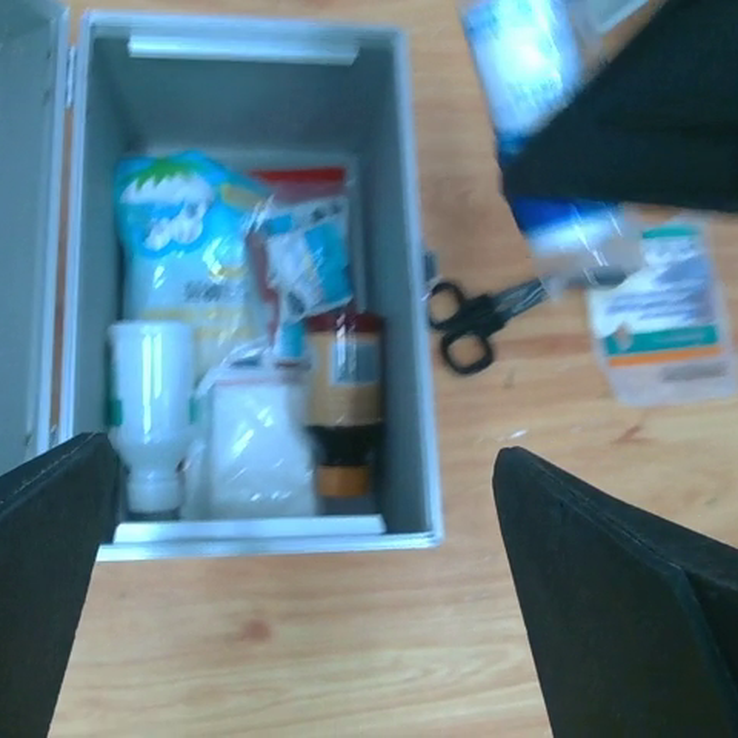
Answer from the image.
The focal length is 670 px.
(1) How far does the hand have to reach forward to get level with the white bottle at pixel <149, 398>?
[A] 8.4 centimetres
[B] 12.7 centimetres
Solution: B
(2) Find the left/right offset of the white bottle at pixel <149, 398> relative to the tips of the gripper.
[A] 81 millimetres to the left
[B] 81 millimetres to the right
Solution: A
